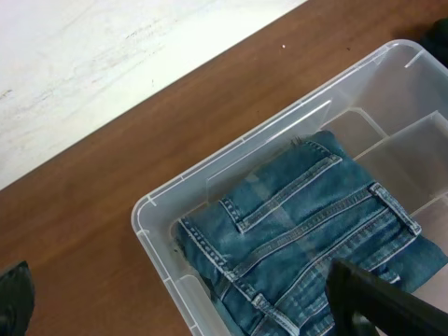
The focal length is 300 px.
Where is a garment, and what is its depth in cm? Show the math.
Position in the image: (306, 214)
Edges: (216, 307), (388, 193)
Apparent span = sqrt((388 - 216)**2 + (307 - 193)**2) = 206 px
Real span ~ 22.5 cm
Distance from the camera = focal length * real span / apparent span = 300 * 22.5 / 206 = 32.8 cm
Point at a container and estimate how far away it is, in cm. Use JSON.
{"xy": [398, 108], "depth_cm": 40.6}
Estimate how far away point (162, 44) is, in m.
0.442
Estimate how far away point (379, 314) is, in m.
0.071
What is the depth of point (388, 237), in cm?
31.8
